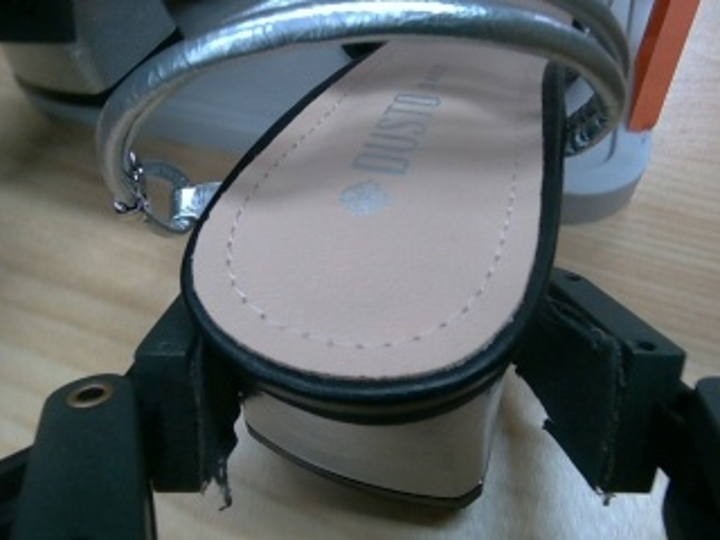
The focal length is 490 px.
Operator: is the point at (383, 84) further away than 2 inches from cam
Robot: yes
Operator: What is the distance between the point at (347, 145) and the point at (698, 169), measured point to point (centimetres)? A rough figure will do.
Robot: 12 centimetres
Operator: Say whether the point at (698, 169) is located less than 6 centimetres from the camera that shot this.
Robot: no
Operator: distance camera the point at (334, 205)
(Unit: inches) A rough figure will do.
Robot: 3 inches
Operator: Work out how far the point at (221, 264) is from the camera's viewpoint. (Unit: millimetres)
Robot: 71 millimetres
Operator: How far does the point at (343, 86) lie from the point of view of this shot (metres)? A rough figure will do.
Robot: 0.10 metres
